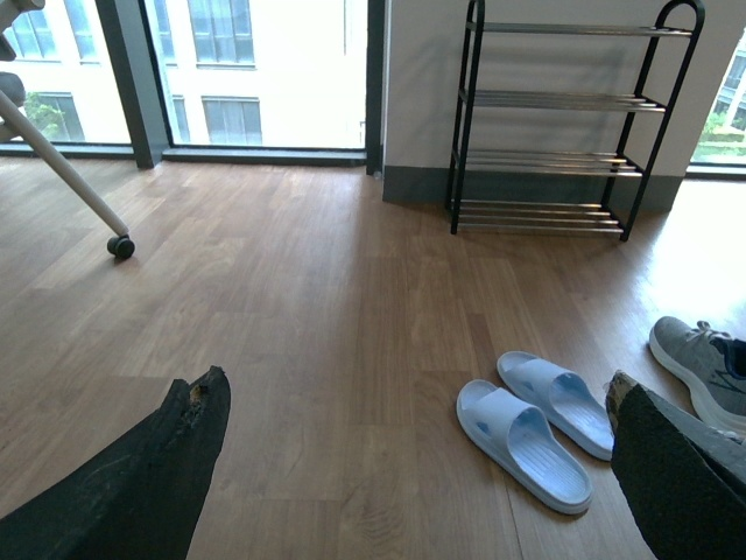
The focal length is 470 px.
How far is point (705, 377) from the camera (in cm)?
76.8
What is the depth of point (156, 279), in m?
1.08
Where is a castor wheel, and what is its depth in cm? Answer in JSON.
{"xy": [120, 247], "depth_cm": 114.7}
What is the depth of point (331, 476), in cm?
64.3
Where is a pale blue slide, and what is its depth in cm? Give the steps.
Position in the image: (508, 428)
Endpoints: (463, 389), (590, 499)
Size in pixels = sqrt((590 - 463)**2 + (499 - 389)**2) = 168 px
Physical size ~ 22.8 cm
Depth = focal length * physical size / size in pixels = 470 * 22.8 / 168 = 63.8 cm
